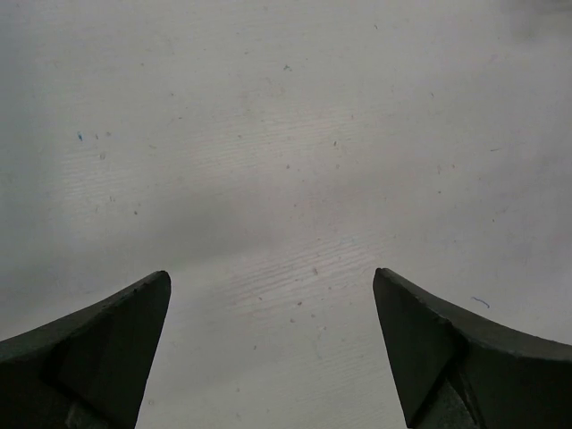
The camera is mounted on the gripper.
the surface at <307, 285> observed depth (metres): 0.286
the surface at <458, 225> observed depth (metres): 0.319
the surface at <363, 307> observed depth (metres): 0.300
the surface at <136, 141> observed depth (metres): 0.248
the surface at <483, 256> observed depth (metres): 0.328
